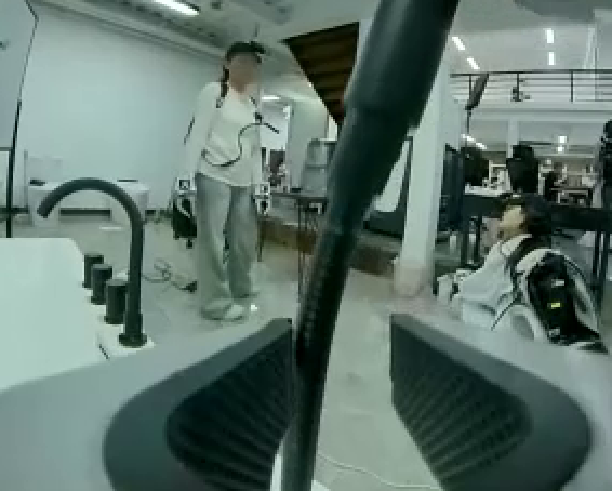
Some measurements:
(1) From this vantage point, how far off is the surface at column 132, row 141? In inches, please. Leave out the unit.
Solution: 159.1
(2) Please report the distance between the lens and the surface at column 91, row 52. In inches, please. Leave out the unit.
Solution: 128.9
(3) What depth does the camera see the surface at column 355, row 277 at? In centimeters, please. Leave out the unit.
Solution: 291.5
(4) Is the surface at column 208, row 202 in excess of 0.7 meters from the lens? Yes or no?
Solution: yes
